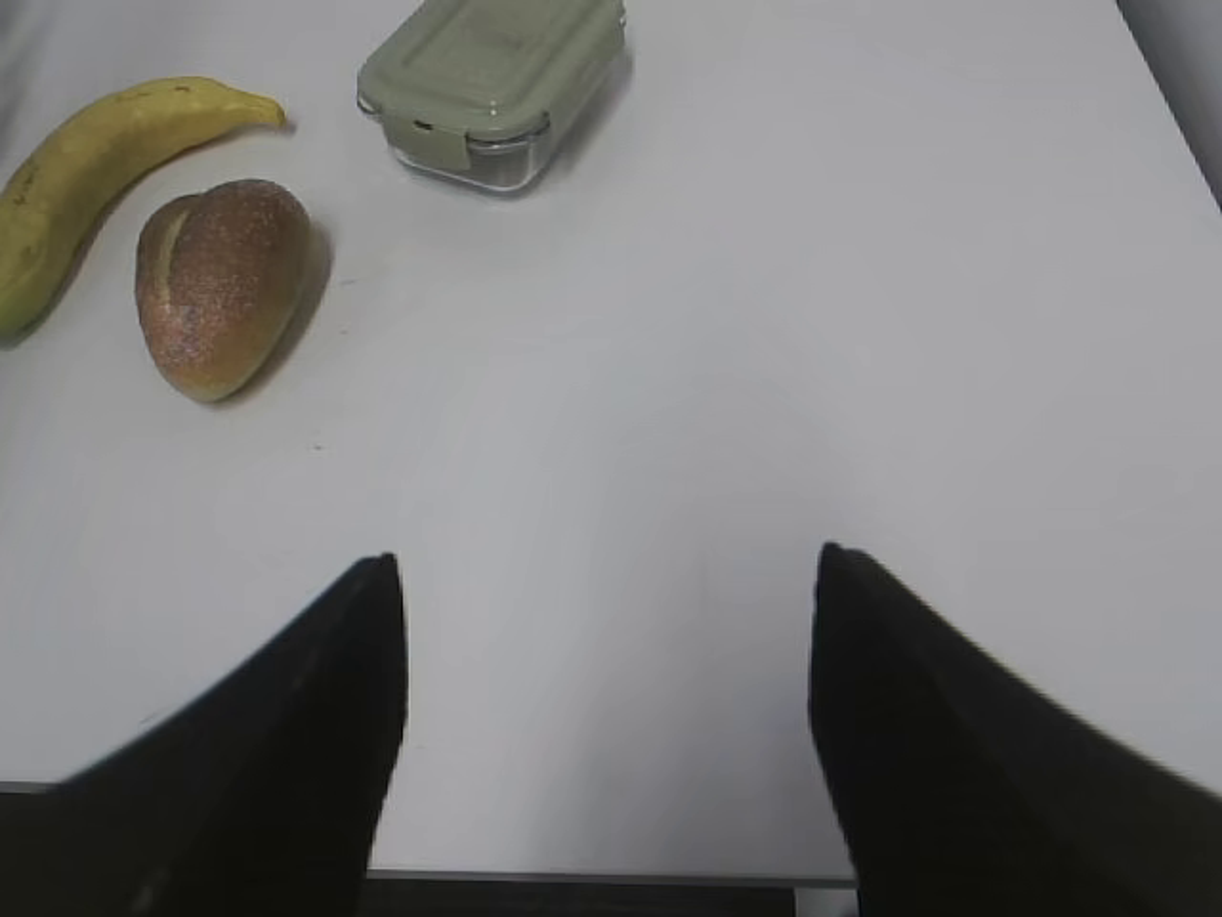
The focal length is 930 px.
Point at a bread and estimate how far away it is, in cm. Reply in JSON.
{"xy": [222, 253], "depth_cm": 38.6}
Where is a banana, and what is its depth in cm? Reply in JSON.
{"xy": [52, 205], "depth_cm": 44.9}
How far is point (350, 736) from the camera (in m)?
0.098
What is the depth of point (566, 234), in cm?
47.3
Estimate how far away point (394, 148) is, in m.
0.475
